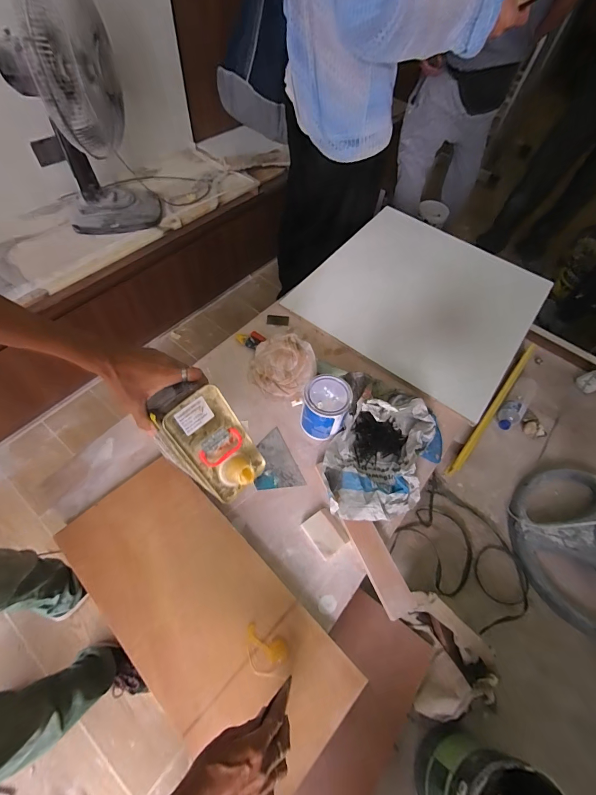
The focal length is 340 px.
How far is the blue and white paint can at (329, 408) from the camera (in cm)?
75.8
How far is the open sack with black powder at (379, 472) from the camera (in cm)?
70.6
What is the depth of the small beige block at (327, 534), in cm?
67.3
